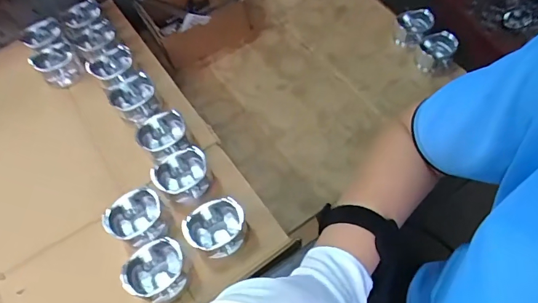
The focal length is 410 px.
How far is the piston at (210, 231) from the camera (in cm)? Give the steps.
Opposite edges: (181, 226), (247, 226)
Physical size: about 8.8 cm
Size in pixels = 247 - 181 = 66 px
Distance = focal length * physical size / size in pixels = 410 * 8.8 / 66 = 54.7 cm
